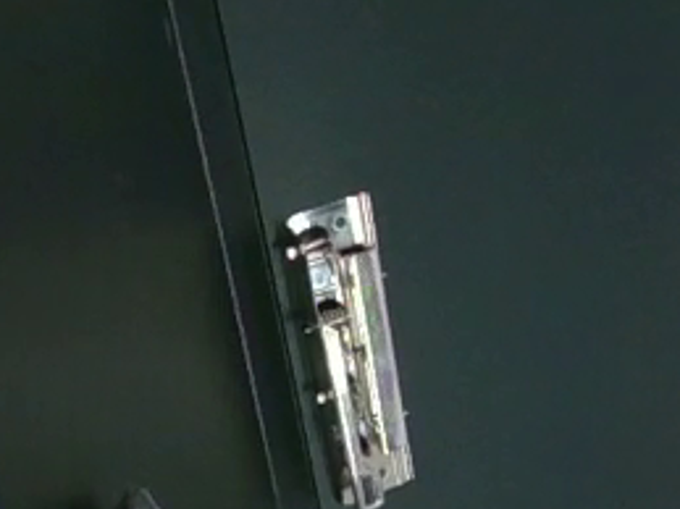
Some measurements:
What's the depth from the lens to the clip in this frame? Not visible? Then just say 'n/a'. 0.357 metres
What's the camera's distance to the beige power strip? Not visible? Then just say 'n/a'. n/a
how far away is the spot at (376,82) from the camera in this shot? 0.346 metres
